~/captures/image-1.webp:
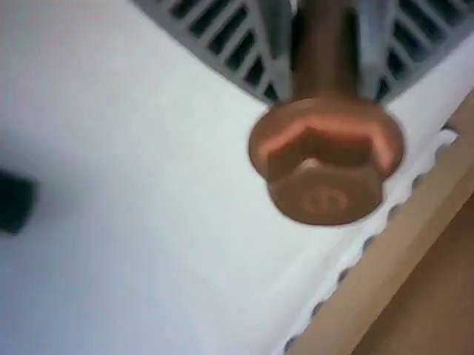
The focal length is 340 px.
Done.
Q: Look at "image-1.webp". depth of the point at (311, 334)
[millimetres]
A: 248
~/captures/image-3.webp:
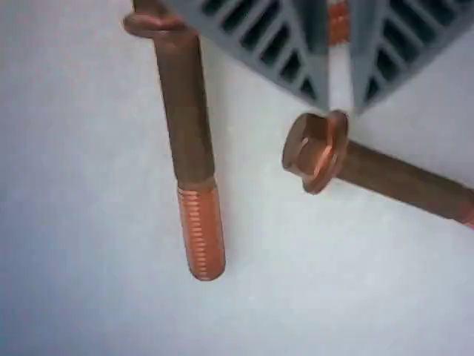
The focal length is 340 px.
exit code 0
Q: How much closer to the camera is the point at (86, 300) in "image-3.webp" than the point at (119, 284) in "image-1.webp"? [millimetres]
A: 113
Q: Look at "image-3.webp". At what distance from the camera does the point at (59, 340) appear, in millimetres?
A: 154
